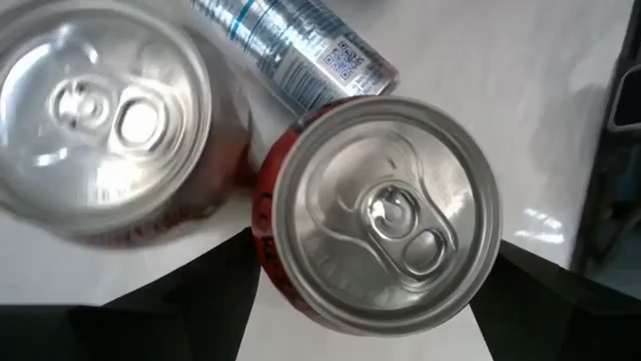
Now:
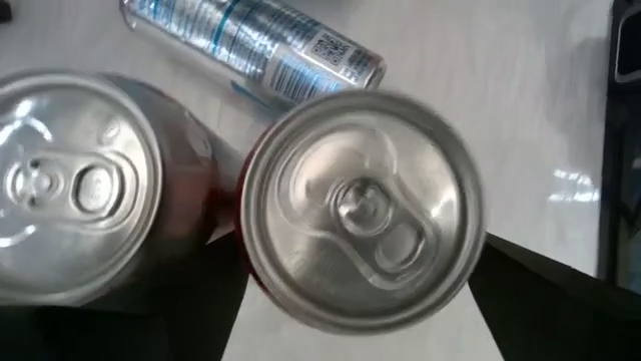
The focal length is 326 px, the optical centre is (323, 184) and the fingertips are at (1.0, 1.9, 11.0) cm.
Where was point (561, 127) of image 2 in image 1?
[546, 168]
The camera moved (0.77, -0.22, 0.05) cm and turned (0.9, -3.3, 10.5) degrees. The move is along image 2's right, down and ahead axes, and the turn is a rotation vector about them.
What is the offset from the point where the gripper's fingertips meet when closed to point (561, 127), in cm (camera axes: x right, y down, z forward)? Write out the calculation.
In image 1: (546, 168)
Lens distortion: small, but there's too little parallax to triangulate reliably
Estimated depth ≈ 20.0 cm
Right of the camera ≈ 14.8 cm
Down from the camera ≈ -3.5 cm
From the fingertips = (right, down, depth) − fingertips = (14.8, -3.5, 20.0) − (1.0, 1.9, 11.0) = (13.8, -5.4, 9.0) cm
Between the fingers? no
